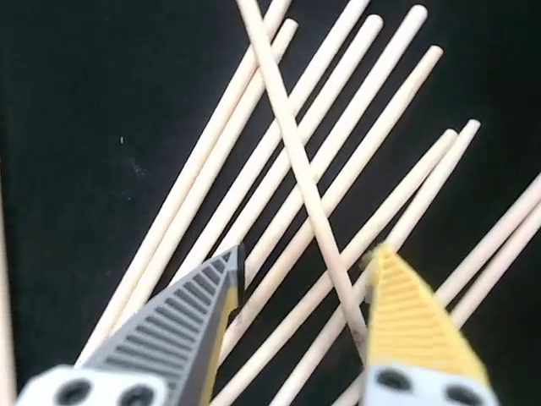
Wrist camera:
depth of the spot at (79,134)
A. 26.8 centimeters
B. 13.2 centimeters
B.
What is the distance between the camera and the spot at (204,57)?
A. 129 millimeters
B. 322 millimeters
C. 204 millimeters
A.
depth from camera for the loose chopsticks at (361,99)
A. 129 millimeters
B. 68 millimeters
A.
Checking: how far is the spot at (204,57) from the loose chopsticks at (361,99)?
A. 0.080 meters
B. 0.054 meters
B.
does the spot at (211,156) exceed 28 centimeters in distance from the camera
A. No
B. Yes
A.
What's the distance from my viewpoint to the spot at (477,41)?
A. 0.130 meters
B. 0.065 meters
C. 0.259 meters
A.
